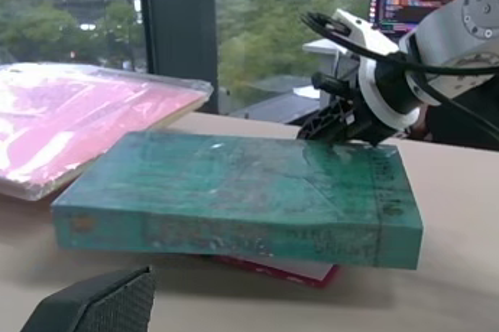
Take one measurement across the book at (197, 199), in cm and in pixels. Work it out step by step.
Real span ≈ 24.2 cm
Edges: (65, 190), (421, 216)
Span in pixels = √((421 - 65)² + (216 - 190)²) = 357 px
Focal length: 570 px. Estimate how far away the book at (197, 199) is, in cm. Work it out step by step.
Distance from the camera = focal length · real span / span in pixels = 570 · 24.2 / 357 = 38.6 cm
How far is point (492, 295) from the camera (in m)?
0.40
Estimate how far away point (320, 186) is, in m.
0.41
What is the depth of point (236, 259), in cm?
42.4
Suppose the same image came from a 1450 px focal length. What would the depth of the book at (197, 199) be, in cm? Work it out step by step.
Distance from the camera = focal length · real span / span in pixels = 1450 · 24.2 / 357 = 98.3 cm
